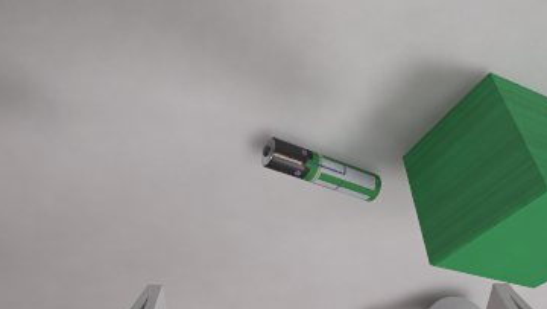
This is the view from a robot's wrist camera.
Query: Could you work out how far sideways the hand must move to line up with the block?
Result: 4.9 cm right
Query: How much up-down offset separates the block from the TCP's approach line in the tool frame?
Result: 1.9 cm up
Query: Checking: how far is the battery from my camera right now?
Result: approx. 15.2 cm
